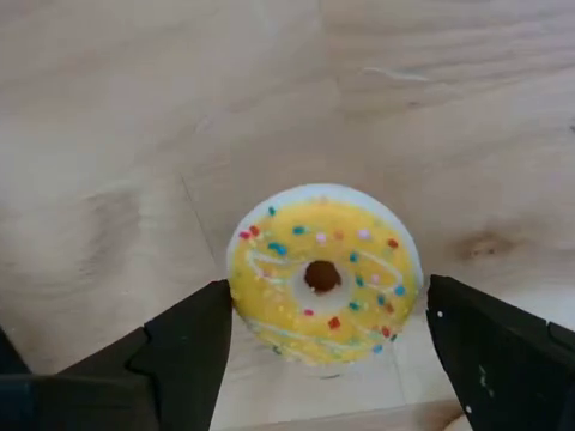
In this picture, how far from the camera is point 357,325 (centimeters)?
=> 10.1 cm
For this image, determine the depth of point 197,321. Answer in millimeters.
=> 77 mm
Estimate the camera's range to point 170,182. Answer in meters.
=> 0.126 m
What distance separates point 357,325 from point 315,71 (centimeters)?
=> 7.0 cm
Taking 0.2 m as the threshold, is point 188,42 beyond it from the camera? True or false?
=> false
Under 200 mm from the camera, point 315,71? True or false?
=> true
